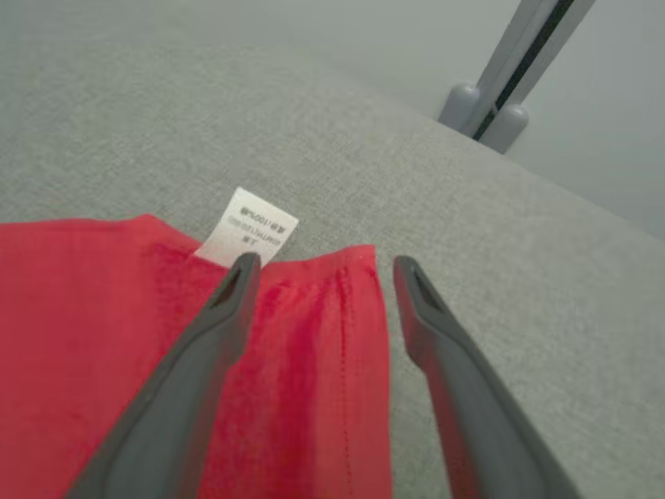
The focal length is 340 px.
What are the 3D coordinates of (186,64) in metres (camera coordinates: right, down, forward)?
(-0.099, -0.125, 0.224)

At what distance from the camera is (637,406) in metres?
0.160

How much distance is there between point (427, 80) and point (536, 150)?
168 millimetres

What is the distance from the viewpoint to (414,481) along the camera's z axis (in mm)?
126

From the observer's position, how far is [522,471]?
0.171 feet

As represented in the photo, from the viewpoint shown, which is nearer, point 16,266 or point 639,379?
point 16,266

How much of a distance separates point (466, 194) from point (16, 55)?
0.965ft

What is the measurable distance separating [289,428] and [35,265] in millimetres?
124

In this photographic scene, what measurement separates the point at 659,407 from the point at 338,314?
0.170m

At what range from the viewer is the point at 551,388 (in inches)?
6.11

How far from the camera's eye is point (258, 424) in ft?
0.406

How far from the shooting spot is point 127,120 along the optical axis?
0.186 m

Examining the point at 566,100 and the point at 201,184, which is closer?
the point at 201,184

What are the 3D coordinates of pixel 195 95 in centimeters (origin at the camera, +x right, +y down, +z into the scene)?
(-8.6, -9.6, 20.8)

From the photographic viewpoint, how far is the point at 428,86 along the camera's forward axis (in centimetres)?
43.9

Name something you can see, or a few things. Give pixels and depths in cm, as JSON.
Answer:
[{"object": "label", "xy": [252, 229], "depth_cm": 15.1}]

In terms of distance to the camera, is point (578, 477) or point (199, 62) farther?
point (199, 62)

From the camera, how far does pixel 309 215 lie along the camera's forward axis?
176mm
